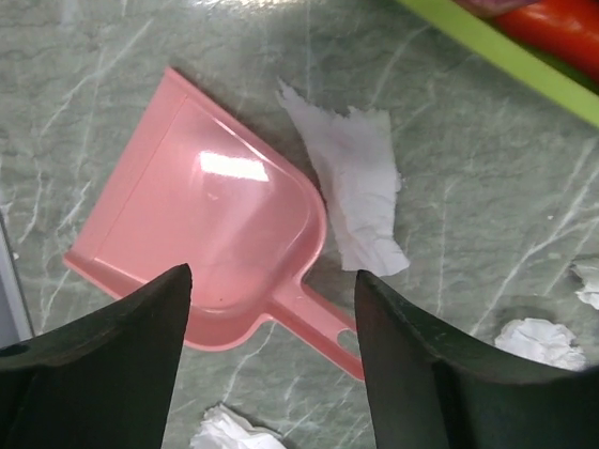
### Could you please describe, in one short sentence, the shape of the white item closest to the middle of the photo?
It is a long, irregular strip that is narrow at the top and wider towards the bottom.

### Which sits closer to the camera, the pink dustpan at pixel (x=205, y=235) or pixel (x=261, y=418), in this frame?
The pink dustpan at pixel (x=205, y=235).

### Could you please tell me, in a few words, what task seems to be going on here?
Cleaning up scattered litter

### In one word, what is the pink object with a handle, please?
Dustpan

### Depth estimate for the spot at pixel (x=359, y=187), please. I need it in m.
0.236 metres.

